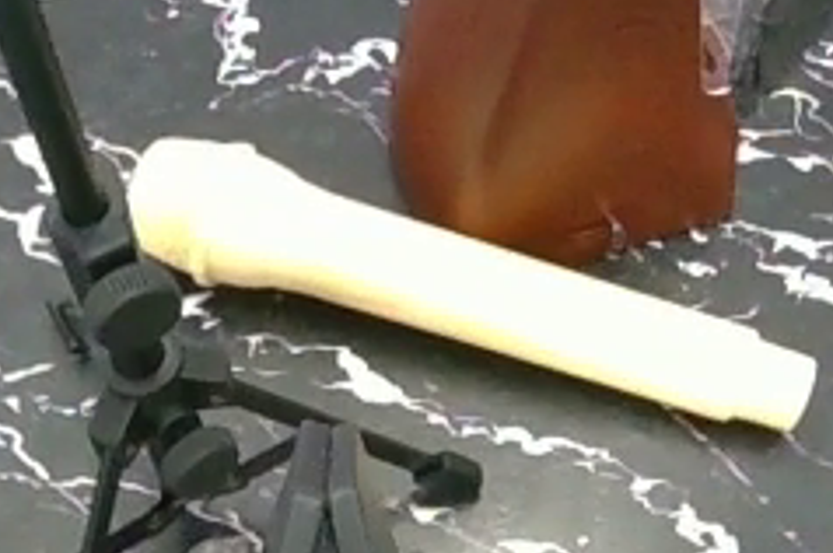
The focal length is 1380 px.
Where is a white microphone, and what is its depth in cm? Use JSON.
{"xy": [236, 222], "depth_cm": 45.6}
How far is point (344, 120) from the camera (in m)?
0.525
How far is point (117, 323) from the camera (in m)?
0.299
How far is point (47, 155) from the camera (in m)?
0.281
